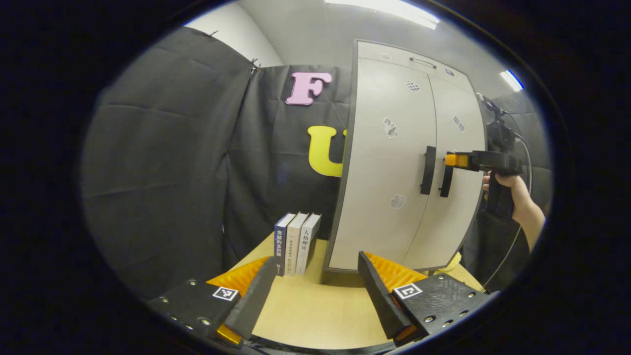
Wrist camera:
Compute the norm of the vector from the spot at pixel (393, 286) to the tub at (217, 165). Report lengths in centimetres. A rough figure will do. I can't tell, because I don't see any tub.
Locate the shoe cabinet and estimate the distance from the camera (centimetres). (394, 163), 39 centimeters
